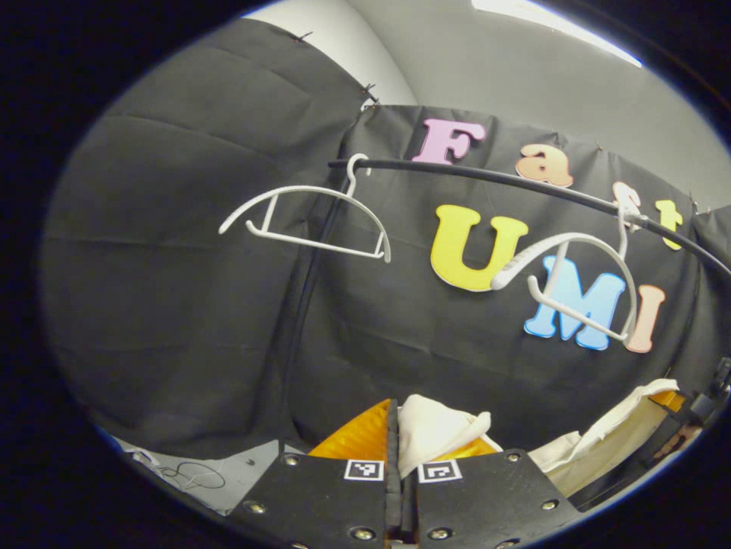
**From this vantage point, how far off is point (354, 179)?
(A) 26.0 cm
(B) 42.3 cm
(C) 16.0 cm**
B

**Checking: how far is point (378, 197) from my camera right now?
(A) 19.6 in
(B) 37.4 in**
B

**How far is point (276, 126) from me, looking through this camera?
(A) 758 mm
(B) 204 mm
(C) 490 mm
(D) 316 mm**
A

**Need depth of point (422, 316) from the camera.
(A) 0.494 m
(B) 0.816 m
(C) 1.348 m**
B

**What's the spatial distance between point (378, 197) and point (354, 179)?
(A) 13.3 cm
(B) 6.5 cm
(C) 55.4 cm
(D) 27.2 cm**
C

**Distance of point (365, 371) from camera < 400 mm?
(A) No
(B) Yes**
A

